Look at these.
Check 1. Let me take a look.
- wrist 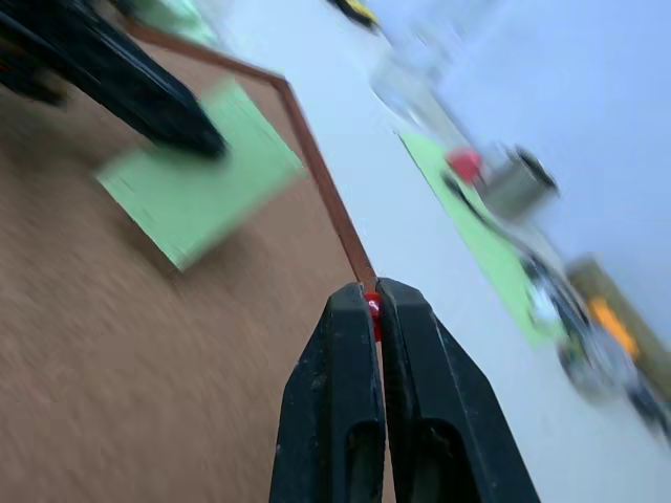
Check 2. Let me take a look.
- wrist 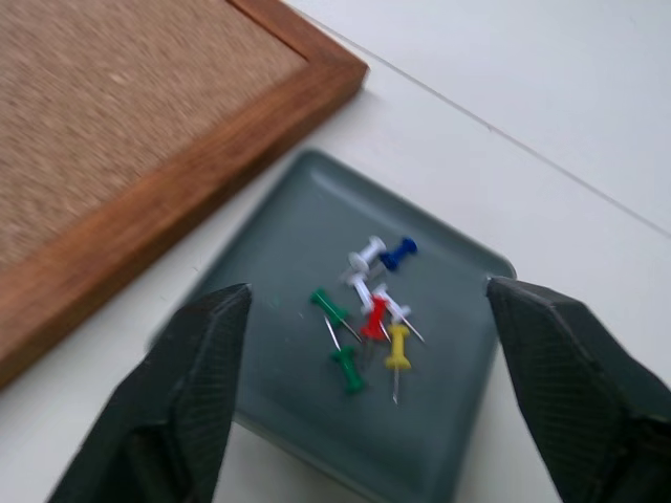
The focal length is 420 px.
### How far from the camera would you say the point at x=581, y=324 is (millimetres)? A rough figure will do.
about 71 millimeters

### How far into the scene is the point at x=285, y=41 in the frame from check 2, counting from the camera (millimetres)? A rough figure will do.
about 171 millimeters

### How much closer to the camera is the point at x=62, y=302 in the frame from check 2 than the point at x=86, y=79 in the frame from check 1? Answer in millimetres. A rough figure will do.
61 millimeters

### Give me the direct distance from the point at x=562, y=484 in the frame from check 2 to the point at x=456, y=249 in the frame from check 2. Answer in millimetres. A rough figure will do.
about 100 millimeters

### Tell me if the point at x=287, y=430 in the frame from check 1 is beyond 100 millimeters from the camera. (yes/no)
no

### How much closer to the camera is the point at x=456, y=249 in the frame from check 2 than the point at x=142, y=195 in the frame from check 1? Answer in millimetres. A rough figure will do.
29 millimeters

